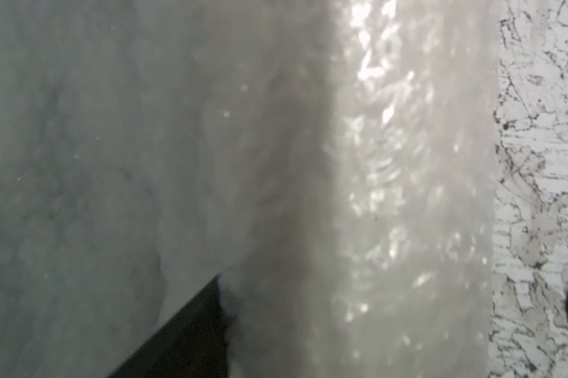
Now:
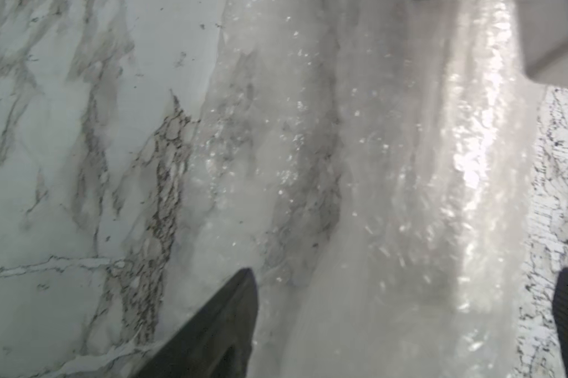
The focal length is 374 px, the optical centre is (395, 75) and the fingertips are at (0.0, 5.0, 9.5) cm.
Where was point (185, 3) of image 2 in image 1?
out of view
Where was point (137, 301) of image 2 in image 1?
out of view
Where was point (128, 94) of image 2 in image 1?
out of view
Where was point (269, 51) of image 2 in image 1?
[81, 70]
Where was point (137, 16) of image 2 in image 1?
out of view
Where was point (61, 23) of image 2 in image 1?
out of view
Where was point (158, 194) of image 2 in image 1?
out of view
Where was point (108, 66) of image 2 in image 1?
out of view
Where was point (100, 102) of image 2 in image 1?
out of view
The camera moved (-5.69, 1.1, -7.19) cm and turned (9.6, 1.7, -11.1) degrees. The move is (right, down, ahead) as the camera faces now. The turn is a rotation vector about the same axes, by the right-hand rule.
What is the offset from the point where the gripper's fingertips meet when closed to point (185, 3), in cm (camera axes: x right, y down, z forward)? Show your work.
Same point in image 1: out of view, so can't triangulate
Estimated depth ≈ 22.6 cm
Right of the camera ≈ -12.8 cm
Down from the camera ≈ -4.1 cm
From the fingertips = (right, down, depth) − fingertips = (-12.8, -4.1, 22.6) − (0.0, 5.0, 9.5) = (-12.8, -9.1, 13.1) cm
Between the fingers? no
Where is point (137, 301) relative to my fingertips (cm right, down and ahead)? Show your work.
Same point in image 1: out of view, so can't triangulate
Estimated depth ≈ 19.8 cm
Right of the camera ≈ -13.8 cm
Down from the camera ≈ 11.3 cm
From the fingertips = (right, down, depth) − fingertips = (-13.8, 11.3, 19.8) − (0.0, 5.0, 9.5) = (-13.8, 6.3, 10.3) cm
Between the fingers? no
